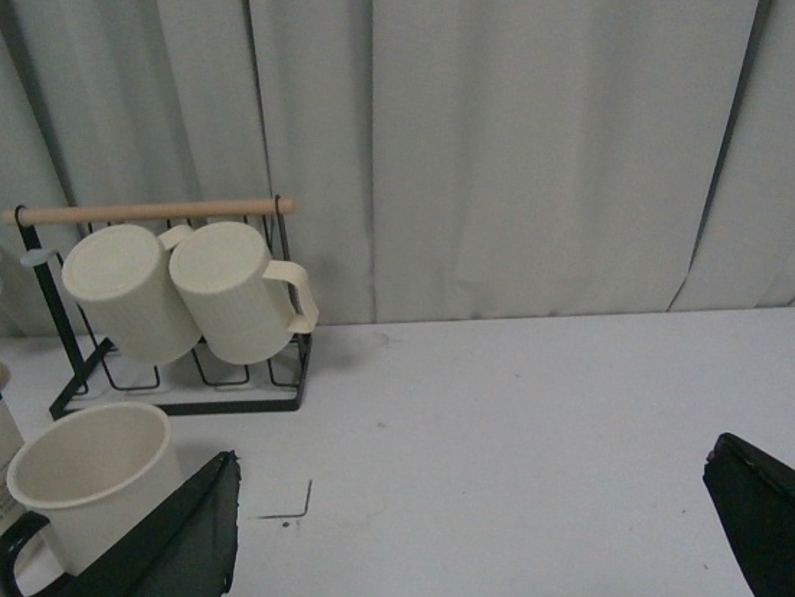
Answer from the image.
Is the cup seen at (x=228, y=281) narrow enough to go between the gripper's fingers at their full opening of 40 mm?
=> no
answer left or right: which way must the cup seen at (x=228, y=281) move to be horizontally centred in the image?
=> right
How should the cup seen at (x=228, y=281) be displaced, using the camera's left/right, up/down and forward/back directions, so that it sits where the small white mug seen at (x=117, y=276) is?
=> left 84 mm, up 5 mm, forward 2 mm
